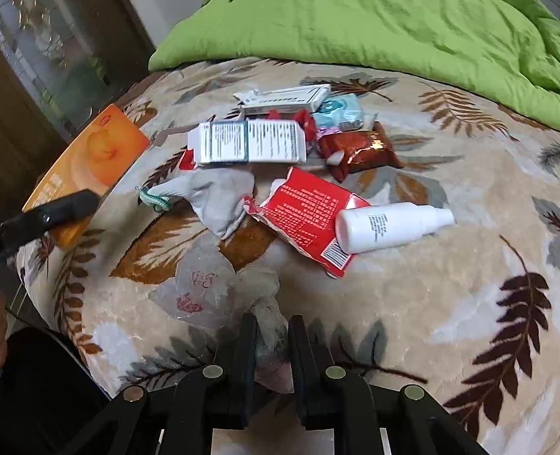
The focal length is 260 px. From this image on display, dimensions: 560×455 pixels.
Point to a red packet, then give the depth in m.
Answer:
(308,216), 0.197 m

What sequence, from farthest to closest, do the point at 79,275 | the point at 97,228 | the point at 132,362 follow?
the point at 97,228, the point at 79,275, the point at 132,362

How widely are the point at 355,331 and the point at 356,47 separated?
450mm

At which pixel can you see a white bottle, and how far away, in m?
(392, 226), 0.159 m

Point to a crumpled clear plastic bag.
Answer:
[206,288]

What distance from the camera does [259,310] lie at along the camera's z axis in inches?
4.66

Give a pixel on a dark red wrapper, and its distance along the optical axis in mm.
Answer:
(363, 147), 214 mm

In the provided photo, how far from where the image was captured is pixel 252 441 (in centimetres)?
11.8

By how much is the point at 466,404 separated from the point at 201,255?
7.29 inches

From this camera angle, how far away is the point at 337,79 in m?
0.366

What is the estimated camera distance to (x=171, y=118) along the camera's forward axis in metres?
0.371

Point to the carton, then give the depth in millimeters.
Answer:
[88, 166], 137 millimeters

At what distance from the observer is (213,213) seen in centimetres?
19.1

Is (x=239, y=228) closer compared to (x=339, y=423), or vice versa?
(x=339, y=423)

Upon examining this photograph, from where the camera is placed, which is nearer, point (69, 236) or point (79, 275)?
point (69, 236)

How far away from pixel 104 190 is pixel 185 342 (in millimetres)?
120

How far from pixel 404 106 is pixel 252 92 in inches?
8.05

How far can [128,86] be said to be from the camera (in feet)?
2.843

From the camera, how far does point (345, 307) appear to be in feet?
0.505

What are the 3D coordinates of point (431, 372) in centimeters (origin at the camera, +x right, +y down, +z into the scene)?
(9.2, 8.2, 11.7)

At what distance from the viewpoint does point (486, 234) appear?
6.34 inches

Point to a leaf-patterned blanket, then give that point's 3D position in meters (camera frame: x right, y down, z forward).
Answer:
(463, 301), at (0.125, 0.045, 0.137)

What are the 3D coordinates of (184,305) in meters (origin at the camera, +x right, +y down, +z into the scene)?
(-0.053, 0.042, 0.131)
